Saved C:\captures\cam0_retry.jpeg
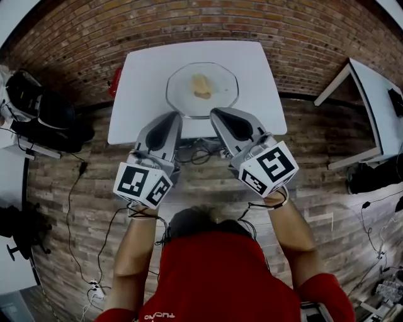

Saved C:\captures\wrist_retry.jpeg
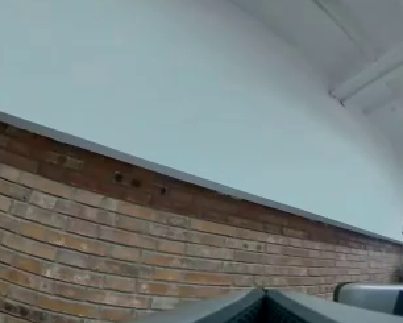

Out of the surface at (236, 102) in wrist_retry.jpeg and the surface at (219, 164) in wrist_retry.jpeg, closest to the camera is the surface at (219, 164) in wrist_retry.jpeg.
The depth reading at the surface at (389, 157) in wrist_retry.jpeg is 207.3 cm.
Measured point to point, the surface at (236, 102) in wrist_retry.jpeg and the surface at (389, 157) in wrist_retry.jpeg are 263.9 cm apart.
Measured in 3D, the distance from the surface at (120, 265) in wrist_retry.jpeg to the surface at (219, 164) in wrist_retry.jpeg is 59.5 cm.
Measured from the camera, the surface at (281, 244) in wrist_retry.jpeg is 102.3 cm away.
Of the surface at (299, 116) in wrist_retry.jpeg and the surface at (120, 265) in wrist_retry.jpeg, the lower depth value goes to the surface at (120, 265) in wrist_retry.jpeg.
